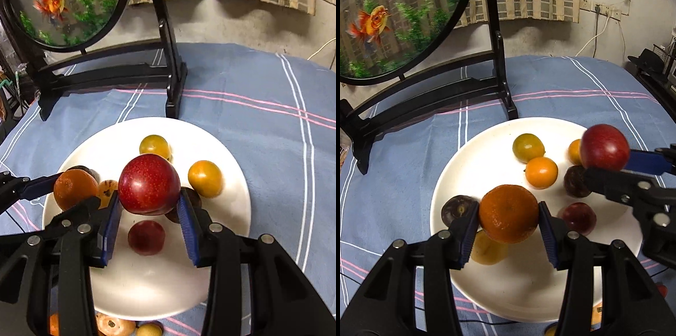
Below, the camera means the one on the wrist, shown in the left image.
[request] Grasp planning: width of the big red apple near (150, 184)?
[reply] 4.0 cm
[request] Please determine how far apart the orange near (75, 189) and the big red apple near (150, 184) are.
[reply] 8.3 cm
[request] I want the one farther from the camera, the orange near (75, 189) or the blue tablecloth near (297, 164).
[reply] The blue tablecloth
